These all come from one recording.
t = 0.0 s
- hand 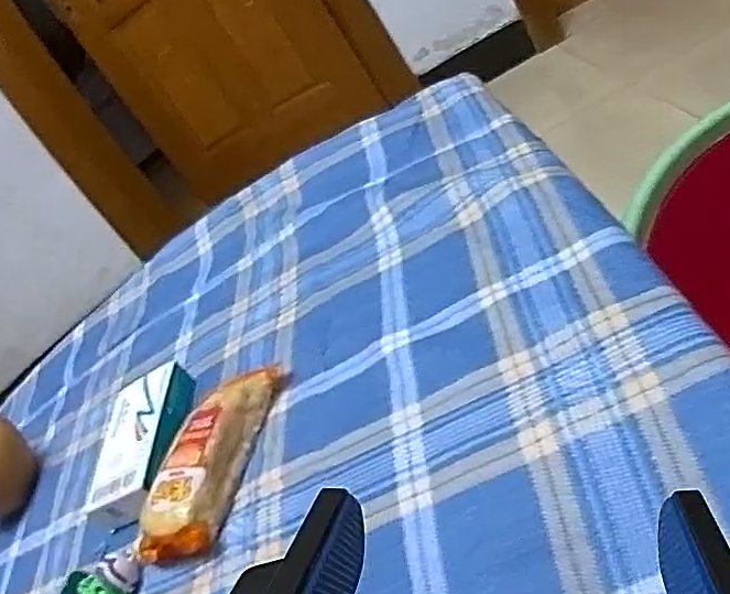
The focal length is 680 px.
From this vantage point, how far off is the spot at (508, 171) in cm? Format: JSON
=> {"answer_cm": 34.5}
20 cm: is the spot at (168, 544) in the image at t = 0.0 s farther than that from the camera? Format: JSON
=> {"answer": true}
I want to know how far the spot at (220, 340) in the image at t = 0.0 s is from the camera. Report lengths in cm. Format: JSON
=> {"answer_cm": 39.7}
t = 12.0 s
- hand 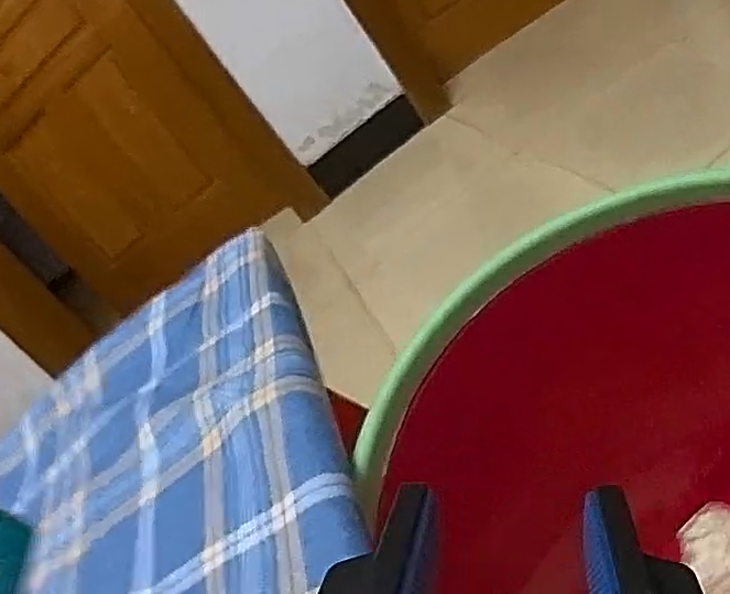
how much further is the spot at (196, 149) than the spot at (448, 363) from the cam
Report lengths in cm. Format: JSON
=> {"answer_cm": 173.2}
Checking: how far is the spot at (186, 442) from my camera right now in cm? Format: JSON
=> {"answer_cm": 31.9}
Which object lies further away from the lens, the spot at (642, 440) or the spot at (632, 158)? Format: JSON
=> {"answer": "spot at (632, 158)"}
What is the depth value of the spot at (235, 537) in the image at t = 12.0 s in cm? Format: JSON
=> {"answer_cm": 24.8}
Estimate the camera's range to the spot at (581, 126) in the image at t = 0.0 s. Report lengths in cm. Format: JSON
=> {"answer_cm": 145.5}
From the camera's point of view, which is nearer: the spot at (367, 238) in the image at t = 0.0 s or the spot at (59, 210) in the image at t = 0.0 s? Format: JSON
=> {"answer": "spot at (367, 238) in the image at t = 0.0 s"}
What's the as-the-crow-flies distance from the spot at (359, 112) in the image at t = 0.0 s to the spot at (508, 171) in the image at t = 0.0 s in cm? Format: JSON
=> {"answer_cm": 186.6}
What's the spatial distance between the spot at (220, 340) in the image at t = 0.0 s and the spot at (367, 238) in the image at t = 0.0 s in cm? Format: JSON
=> {"answer_cm": 10.5}
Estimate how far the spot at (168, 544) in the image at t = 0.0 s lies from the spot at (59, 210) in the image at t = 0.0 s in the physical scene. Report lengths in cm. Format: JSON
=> {"answer_cm": 187.0}
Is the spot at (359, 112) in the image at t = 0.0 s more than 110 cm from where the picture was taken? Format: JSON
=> {"answer": true}
